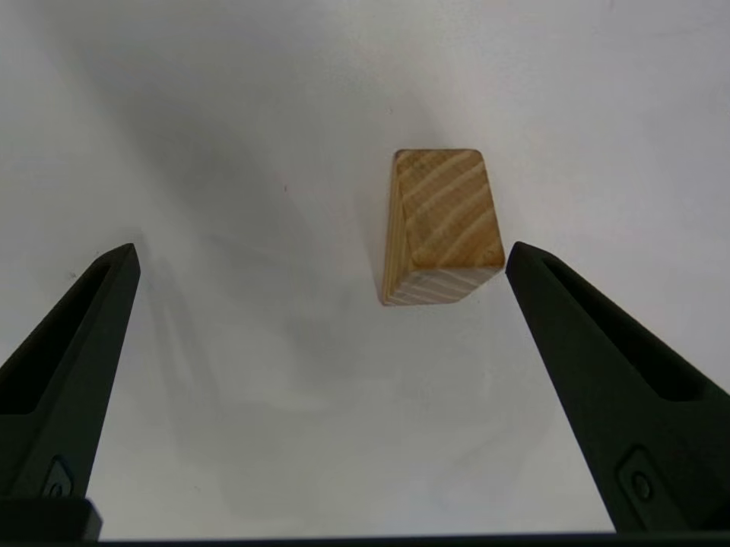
How much jaw opening does the triangular building block require in inches? Return JSON.

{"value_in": 1.1}

longest dimension the triangular building block
In inches, please. Return JSON.

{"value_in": 1.8}

The triangular building block is how far from the camera in inches? Return JSON.

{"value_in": 5.0}

